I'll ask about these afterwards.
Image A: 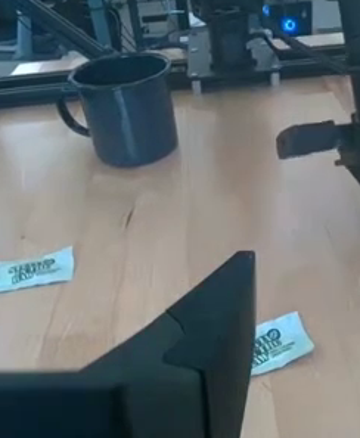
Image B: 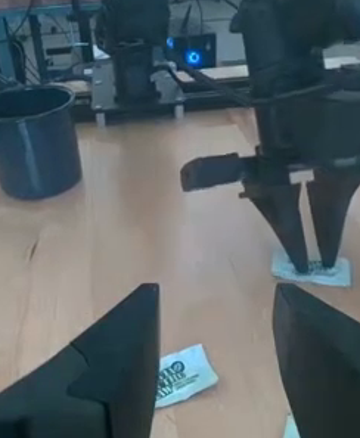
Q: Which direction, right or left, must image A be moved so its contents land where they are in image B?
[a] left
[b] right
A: a
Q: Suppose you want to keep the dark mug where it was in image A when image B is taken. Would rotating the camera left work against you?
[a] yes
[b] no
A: b
